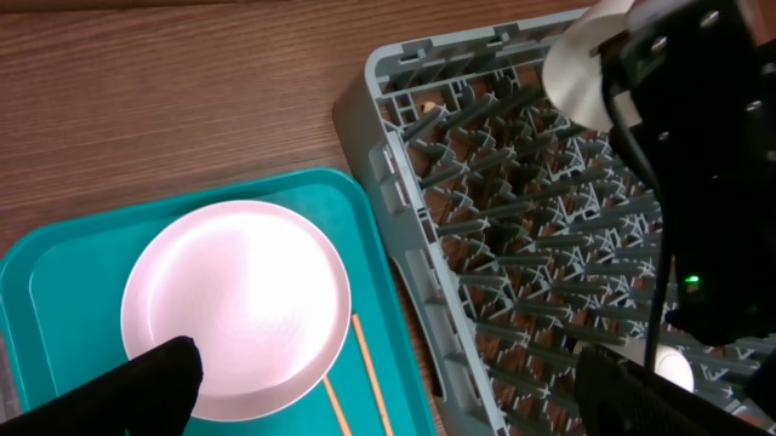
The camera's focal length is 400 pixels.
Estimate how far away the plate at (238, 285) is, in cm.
34.1
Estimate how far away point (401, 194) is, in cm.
33.2
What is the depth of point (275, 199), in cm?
37.5
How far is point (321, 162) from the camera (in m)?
0.397
